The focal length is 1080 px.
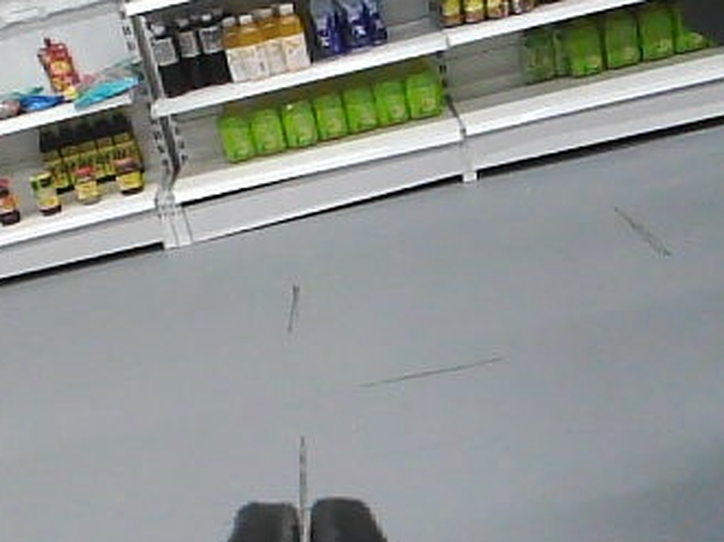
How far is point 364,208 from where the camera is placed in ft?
10.63

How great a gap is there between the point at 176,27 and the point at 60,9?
0.42 m

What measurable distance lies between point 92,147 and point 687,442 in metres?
2.24

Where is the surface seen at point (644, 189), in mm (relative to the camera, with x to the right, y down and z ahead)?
(737, -214, 2912)

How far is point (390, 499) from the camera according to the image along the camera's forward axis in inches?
71.07

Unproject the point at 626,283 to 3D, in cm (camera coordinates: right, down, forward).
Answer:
(57.3, 2.8, 240.2)

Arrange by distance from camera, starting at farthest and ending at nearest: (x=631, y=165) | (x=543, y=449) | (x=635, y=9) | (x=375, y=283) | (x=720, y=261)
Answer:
(x=635, y=9) > (x=631, y=165) > (x=375, y=283) > (x=720, y=261) > (x=543, y=449)

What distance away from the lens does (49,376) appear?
8.450ft

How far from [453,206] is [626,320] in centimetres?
94.4

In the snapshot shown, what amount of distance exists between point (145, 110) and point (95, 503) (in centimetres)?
181.6

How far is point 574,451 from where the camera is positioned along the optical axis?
1.83 meters

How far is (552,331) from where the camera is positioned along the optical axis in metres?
2.25

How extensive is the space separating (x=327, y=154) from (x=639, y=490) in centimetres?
183.7

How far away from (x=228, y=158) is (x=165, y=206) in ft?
1.00

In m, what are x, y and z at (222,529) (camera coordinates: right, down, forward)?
(-0.239, 0.443, 1.820)

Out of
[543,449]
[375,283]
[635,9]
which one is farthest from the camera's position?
[635,9]

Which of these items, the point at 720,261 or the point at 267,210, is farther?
the point at 267,210

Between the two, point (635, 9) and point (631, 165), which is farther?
point (635, 9)

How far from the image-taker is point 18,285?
10.737ft

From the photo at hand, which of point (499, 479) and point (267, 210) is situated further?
point (267, 210)

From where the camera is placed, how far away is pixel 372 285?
105.73 inches

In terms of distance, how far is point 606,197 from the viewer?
290.2 centimetres

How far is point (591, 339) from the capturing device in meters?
2.19
